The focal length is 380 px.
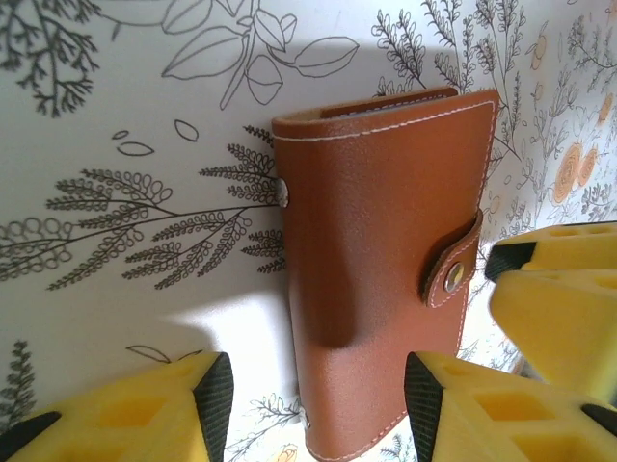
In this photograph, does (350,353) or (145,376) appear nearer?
(145,376)

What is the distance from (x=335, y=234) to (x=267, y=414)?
6.8cm

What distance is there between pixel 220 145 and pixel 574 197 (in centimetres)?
27.3

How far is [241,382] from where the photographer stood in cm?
10.4

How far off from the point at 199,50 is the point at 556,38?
0.563 ft

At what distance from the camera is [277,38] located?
79mm

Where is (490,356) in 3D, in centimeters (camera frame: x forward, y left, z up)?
(24.6, -11.8, -8.3)

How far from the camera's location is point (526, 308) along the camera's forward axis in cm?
10.6

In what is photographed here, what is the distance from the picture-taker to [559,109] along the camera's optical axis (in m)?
0.194

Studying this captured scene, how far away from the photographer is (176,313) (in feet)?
0.276

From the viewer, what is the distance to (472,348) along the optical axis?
22.0 centimetres

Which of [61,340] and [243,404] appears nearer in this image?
[61,340]

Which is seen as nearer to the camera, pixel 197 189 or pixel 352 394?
pixel 197 189

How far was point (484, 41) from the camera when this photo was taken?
0.131 metres

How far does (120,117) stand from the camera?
2.56 inches

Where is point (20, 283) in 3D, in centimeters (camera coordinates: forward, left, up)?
(6.3, 4.9, -0.9)

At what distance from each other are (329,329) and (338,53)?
6.9 centimetres

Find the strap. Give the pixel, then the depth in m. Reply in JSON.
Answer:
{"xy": [460, 255], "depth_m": 0.114}
